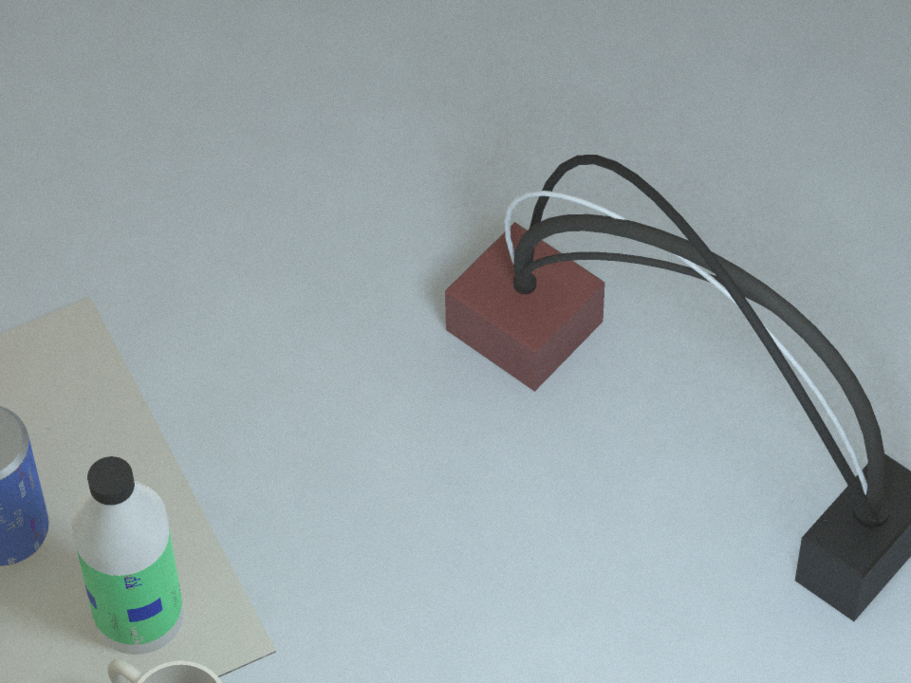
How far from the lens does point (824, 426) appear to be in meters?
2.010

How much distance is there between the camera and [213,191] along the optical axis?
242.9cm

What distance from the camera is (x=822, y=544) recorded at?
217.2 cm

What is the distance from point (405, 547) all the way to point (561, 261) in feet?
0.772

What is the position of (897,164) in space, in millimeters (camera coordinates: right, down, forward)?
(345, -138, 2434)

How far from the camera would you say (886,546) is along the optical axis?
2.170 m

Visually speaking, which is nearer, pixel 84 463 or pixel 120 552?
pixel 120 552

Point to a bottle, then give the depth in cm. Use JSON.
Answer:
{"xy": [127, 560], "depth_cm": 209.2}

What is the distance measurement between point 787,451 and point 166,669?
494 mm

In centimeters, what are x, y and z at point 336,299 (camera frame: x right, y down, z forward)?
(-9.1, -3.2, 237.1)

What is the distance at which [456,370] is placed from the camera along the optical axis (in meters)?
2.334

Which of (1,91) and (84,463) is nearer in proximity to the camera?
(84,463)

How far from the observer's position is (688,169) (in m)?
2.434

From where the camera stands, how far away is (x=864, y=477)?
7.122 ft

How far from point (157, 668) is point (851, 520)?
1.620ft

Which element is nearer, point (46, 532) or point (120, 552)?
point (120, 552)

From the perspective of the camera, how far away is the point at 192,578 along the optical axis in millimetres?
2237

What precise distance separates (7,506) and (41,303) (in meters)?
0.244
